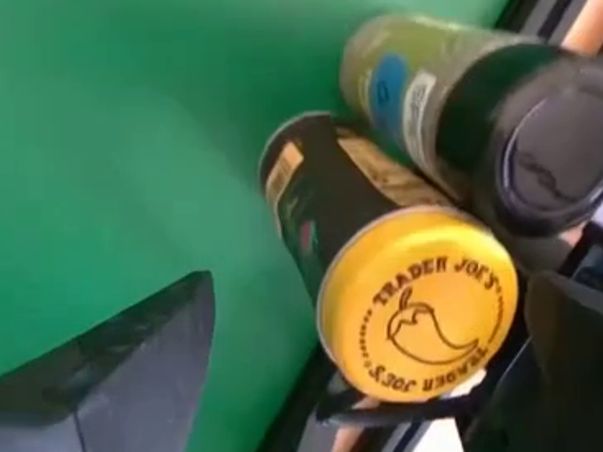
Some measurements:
Question: What's the camera depth reading for the yellow-lidded dark jar at <396, 298>?
Answer: 0.112 metres

Question: Tell me how far into the scene the dark-lidded jar at <503, 109> sits, measured from the camera.
Answer: 0.115 metres

Question: Depth to point <408, 74>, please.
Answer: 0.145 metres

Question: I need the actual distance from the dark-lidded jar at <503, 109> to the yellow-lidded dark jar at <396, 298>, not the on-screen one.
Answer: 0.048 metres

Question: How far are point <521, 2> and point <270, 193> from each other?
Answer: 0.122 metres

Question: Depth to point <58, 30>, please.
Answer: 0.176 metres

